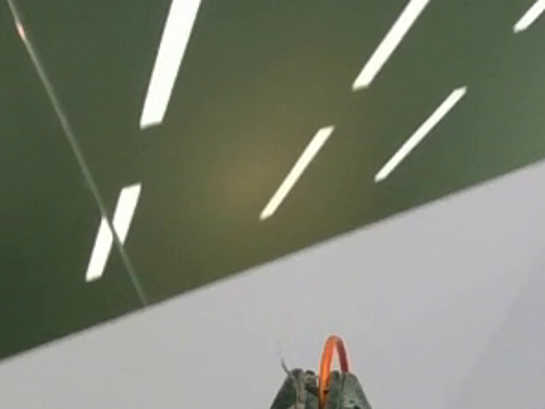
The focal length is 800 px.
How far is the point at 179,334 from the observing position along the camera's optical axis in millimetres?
844

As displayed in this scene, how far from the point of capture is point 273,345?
86.2 cm

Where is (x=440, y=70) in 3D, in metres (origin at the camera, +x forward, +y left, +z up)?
(1.193, -0.252, 0.196)

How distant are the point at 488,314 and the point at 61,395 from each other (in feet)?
1.649

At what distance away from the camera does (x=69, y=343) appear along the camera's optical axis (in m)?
0.815

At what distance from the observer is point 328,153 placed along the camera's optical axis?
1.225 meters

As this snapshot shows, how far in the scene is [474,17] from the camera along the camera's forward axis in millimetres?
1137

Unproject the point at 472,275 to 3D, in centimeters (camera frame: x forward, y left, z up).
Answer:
(96.7, -24.8, -8.8)

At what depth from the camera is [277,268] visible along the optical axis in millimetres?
907

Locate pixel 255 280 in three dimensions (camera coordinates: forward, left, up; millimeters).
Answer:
(892, 18, -87)

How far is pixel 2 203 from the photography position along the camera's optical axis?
97.3 centimetres

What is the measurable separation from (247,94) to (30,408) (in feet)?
1.598

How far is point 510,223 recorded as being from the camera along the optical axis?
1.021 meters

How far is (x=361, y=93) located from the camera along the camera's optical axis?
1.155m

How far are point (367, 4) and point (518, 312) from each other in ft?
1.417

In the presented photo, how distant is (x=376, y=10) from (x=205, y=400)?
1.796 ft

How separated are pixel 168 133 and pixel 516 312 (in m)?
0.494

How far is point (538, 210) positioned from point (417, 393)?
0.326m
